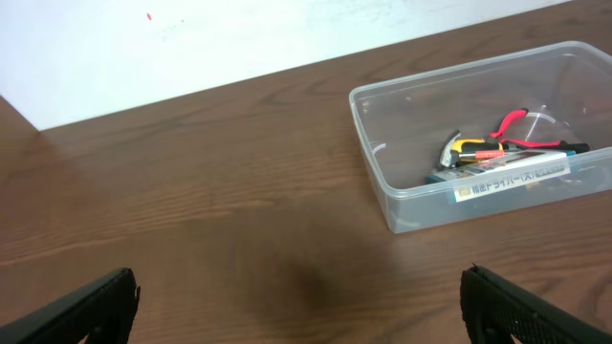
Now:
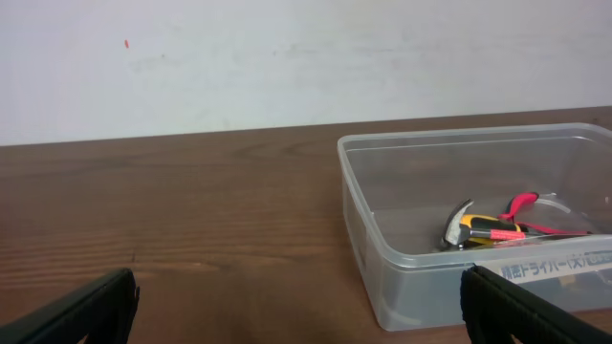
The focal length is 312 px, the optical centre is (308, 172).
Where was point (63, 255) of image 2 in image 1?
[163, 206]
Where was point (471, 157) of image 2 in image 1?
[466, 87]
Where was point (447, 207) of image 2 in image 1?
[446, 131]
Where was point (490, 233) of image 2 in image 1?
[475, 155]
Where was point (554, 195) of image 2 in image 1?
[544, 107]
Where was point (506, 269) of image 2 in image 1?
[475, 187]
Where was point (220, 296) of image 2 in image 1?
[279, 222]
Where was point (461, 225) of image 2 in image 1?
[452, 152]
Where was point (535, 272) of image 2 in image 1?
[497, 186]
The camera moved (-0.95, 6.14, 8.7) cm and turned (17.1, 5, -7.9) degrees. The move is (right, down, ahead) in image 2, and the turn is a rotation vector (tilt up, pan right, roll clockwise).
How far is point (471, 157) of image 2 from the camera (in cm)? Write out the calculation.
Same point in image 1: (466, 87)
Lens distortion: small
With the camera's turn undone = (466, 87) rotated by (-17.1, -5, 7.9) degrees = (433, 202)
Shift in y = 202 − 157 = 45 px
Pixels from centre = 202 − 172 = 30 px
Depth = (focal length × move down − pixels from centre × move ahead) ÷ shift = (312 × 6.14 − 30 × 8.7) ÷ 45 = (1915.68 − 261) ÷ 45 = 1654.68 ÷ 45 = 36.8 cm
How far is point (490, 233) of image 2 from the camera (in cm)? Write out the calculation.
Same point in image 1: (475, 155)
Lens distortion: small
With the camera's turn undone = (475, 155) rotated by (-17.1, -5, 7.9) degrees = (441, 270)
Shift in x = 441 − 490 = -49 px
Pixels from centre = 441 − 308 = 133 px
Depth = (focal length × move right − pixels from centre × move ahead) ÷ shift = (312 × (-0.95) − 133 × 8.7) ÷ (-49) = (-296.4 − 1157.1) ÷ (-49) = -1453.5 ÷ (-49) = 29.7 cm
